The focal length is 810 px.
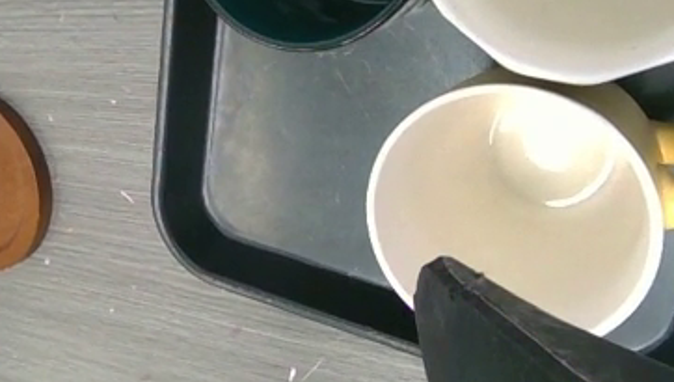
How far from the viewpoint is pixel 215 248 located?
39.0cm

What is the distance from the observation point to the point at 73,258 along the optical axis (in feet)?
1.453

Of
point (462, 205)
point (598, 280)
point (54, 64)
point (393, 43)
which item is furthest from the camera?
point (54, 64)

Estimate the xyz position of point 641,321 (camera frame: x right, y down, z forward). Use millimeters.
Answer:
(117, 51, 337)

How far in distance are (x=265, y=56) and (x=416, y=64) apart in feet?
0.227

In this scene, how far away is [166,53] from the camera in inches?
13.98

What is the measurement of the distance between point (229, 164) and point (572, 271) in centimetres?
17.6

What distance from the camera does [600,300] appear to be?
0.802ft

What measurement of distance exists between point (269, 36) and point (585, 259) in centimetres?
12.4

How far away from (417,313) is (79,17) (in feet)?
1.000

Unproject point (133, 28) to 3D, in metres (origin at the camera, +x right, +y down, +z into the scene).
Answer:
(-0.101, -0.080, 0.386)

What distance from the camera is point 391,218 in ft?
0.839

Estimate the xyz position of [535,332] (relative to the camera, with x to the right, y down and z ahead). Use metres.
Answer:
(0.024, 0.018, 0.106)

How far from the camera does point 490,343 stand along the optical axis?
11.4 cm

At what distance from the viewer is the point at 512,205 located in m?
0.317

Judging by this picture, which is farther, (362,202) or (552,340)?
(362,202)

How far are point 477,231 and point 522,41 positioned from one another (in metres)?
0.088

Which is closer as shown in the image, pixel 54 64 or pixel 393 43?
pixel 393 43

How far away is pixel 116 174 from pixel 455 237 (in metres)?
0.210

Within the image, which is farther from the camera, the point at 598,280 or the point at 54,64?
the point at 54,64

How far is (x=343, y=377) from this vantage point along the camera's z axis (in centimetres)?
39.7

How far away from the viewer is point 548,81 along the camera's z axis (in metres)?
0.230

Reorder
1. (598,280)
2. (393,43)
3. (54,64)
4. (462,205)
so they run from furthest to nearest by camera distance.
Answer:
(54,64)
(393,43)
(462,205)
(598,280)
